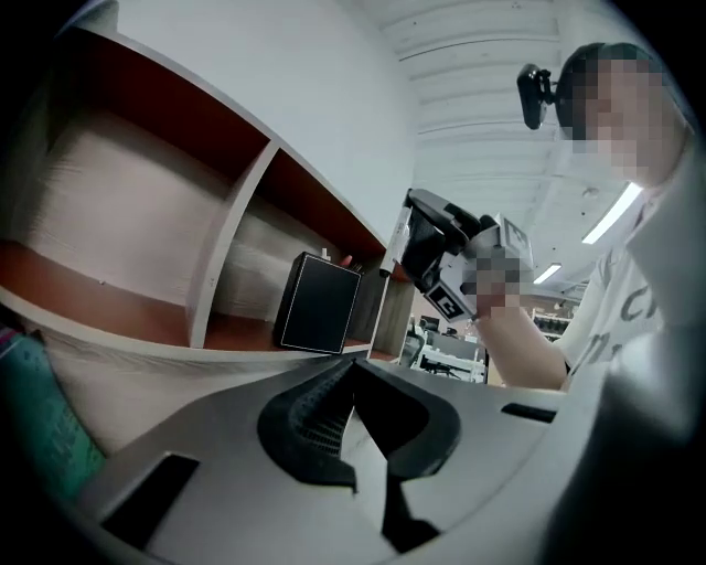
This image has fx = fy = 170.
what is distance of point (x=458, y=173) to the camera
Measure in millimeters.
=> approx. 1559 mm
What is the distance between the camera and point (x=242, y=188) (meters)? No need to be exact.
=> approx. 0.12 m
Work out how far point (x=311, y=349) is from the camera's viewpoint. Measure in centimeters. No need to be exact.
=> approx. 19 cm
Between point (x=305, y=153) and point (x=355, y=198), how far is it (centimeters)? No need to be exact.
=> approx. 19 cm
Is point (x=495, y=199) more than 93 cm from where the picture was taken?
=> yes
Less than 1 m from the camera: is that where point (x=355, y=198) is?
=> yes
